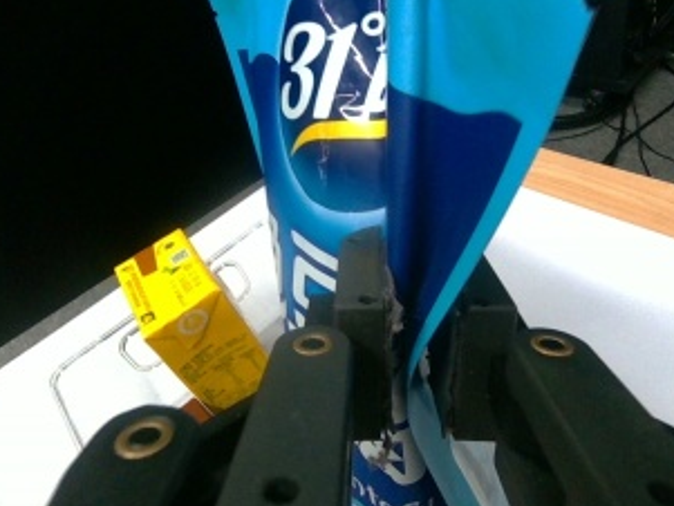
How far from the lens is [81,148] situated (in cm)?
106.4

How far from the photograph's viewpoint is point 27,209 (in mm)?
1065

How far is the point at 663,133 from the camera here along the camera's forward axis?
1329 millimetres

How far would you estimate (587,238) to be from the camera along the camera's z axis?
33.4 centimetres

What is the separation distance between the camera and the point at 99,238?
118.9 cm

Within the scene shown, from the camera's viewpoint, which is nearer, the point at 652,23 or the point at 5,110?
the point at 5,110

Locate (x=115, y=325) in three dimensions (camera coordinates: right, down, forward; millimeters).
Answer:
(-177, 58, 396)

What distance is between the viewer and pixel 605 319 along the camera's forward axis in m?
0.286

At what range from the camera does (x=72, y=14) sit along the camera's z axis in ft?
3.080

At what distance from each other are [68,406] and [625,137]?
1.494 m

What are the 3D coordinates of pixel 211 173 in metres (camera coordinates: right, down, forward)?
(-0.325, -0.208, 1.280)

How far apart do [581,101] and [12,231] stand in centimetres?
161.5

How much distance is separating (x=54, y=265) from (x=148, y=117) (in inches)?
16.22

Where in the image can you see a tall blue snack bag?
[363,115]

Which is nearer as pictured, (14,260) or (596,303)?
(596,303)

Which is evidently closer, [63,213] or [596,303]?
[596,303]

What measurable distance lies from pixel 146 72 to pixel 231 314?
994mm

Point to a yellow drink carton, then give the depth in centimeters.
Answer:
(189, 321), 22.8 centimeters

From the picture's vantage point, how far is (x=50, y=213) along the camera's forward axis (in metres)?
1.096
